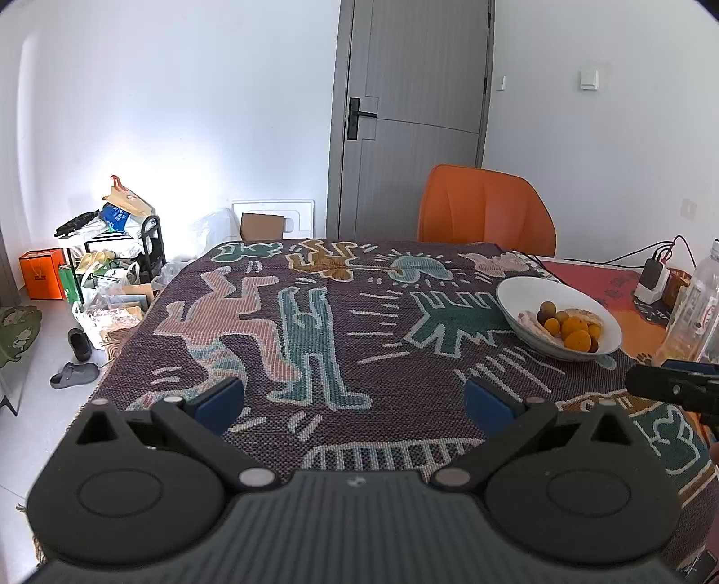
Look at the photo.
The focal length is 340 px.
Comparing how far the point at (384, 397) and the point at (310, 313) are from the camera, the nearer is the point at (384, 397).
Seen from the camera, the point at (111, 83) lies further off than the point at (423, 301) by about 74.0 cm.
Seen from the camera, the point at (571, 247) lies at a depth of 110.5 cm.
In camera coordinates, the point at (486, 285) has a depth of 53.4 cm.
Straight-line distance, the point at (423, 301) to the point at (384, 397): 19.8 cm.
